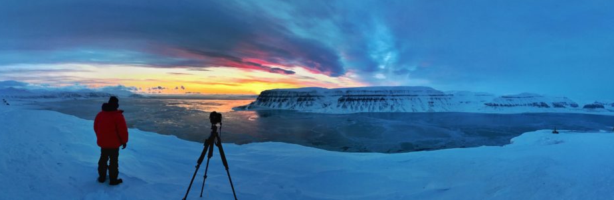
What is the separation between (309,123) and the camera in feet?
135

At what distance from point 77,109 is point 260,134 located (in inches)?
2264

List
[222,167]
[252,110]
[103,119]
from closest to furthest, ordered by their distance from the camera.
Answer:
1. [103,119]
2. [222,167]
3. [252,110]

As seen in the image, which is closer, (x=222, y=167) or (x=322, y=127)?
(x=222, y=167)

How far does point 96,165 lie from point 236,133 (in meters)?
21.9

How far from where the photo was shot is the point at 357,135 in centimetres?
2793

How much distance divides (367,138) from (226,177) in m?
19.9

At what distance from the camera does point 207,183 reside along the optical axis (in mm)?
6691

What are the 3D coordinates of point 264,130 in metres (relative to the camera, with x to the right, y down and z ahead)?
(-4.96, 3.68, 31.28)

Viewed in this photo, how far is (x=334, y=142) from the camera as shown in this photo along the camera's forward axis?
22.8m

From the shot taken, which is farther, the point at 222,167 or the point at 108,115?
the point at 222,167

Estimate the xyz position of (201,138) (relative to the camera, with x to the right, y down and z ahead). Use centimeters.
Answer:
(-934, 343, 2338)

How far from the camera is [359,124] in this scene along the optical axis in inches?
1573

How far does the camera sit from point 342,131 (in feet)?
103

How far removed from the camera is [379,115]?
6476 centimetres

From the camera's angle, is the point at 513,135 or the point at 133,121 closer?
the point at 513,135

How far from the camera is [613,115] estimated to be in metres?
66.1

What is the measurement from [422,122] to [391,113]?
27.1 metres

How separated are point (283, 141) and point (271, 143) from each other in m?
7.82

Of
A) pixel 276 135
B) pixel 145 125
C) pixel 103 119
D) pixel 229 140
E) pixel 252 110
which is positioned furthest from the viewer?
pixel 252 110

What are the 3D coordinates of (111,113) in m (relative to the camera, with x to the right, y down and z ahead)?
(-3.85, 0.28, 5.28)

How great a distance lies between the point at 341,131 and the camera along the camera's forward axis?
103 ft

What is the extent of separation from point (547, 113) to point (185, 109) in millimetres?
105873
